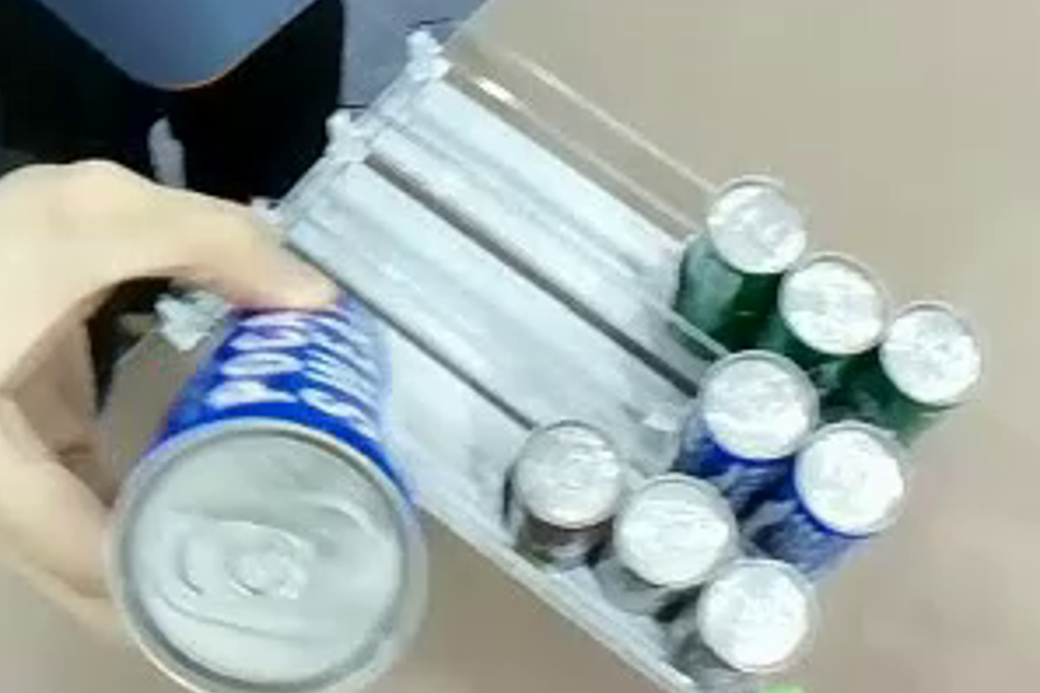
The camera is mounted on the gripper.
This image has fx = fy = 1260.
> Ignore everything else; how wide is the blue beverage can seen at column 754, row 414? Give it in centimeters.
I'd put it at 5 cm.
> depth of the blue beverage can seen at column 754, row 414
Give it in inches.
I'd say 22 in.
